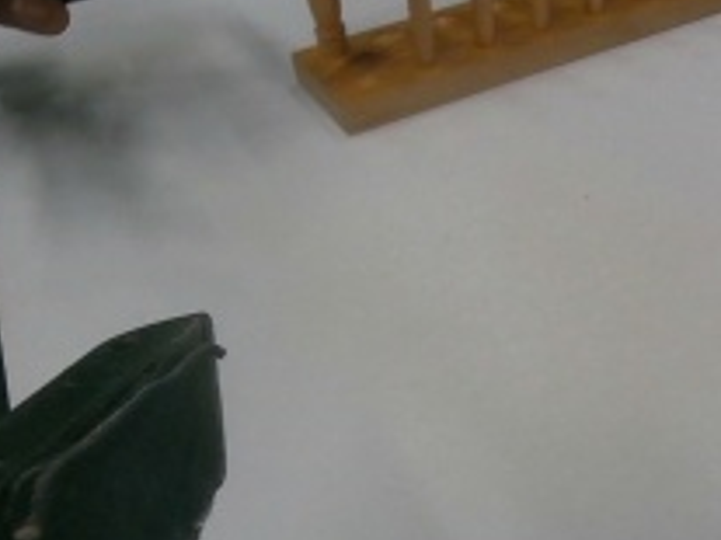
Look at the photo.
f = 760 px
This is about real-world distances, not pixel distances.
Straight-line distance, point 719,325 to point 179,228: 8 inches.
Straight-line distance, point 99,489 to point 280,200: 9 inches.
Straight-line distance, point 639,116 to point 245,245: 7 inches.
